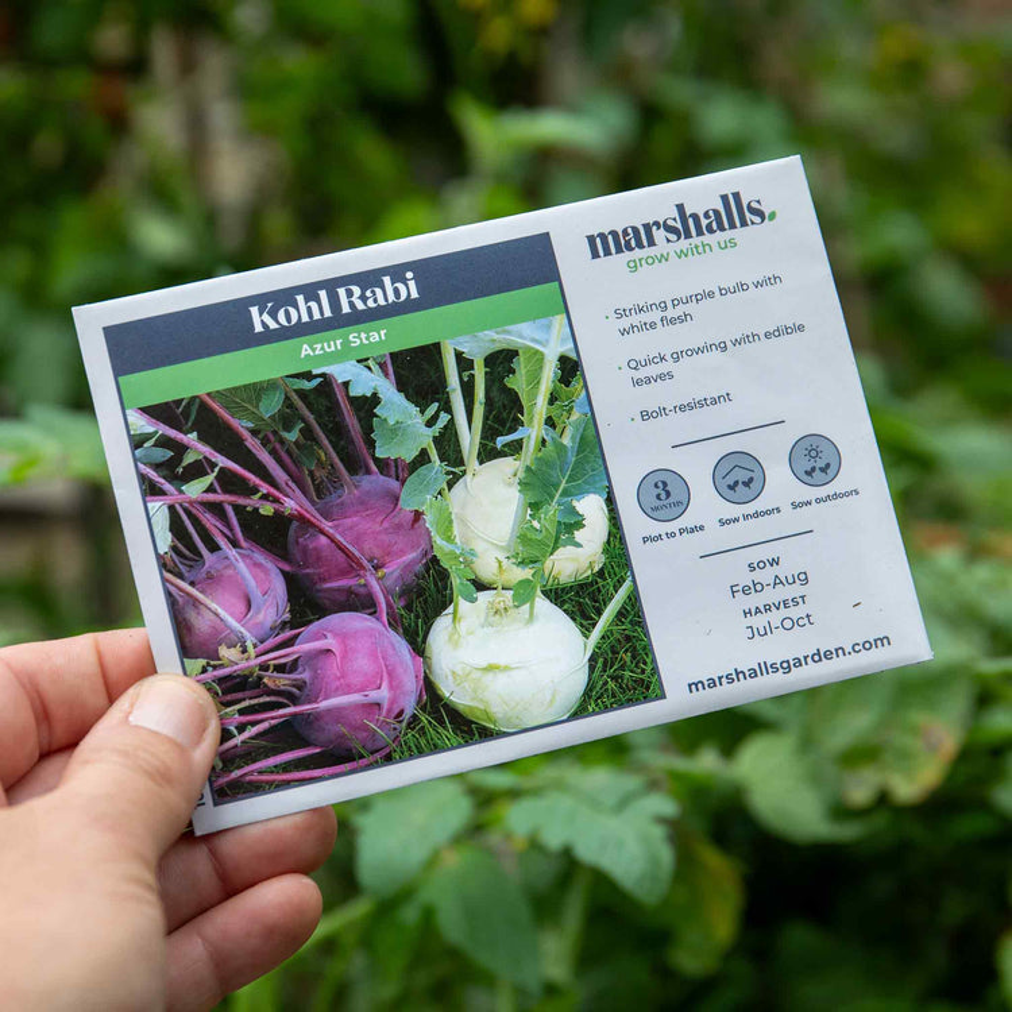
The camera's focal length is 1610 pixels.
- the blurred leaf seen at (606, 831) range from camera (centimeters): 58.0
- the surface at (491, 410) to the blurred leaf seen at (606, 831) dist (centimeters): 15.9
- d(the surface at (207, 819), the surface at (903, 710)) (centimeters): 29.5
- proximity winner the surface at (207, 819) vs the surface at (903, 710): surface at (207, 819)
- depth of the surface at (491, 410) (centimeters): 54.9
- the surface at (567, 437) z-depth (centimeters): 54.8
